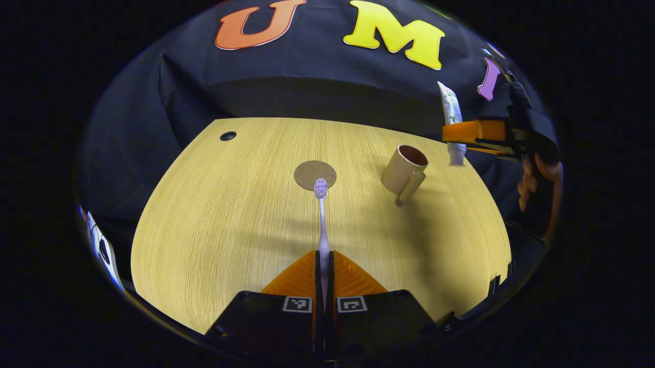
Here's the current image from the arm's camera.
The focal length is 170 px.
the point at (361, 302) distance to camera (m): 0.062
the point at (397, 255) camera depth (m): 0.241
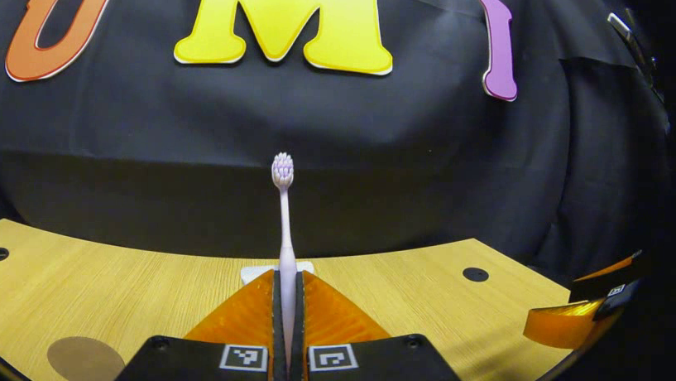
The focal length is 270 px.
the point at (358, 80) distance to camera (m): 0.399
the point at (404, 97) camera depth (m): 0.426
